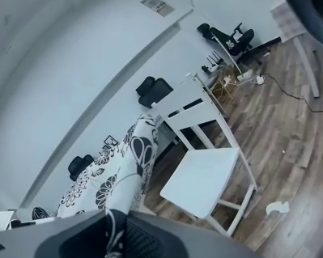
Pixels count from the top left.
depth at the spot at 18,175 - 26.7 inches
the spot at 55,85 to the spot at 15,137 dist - 29.6 inches
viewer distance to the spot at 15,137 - 28.1 inches
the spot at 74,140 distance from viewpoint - 44.9 inches
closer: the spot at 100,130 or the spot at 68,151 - The spot at 68,151
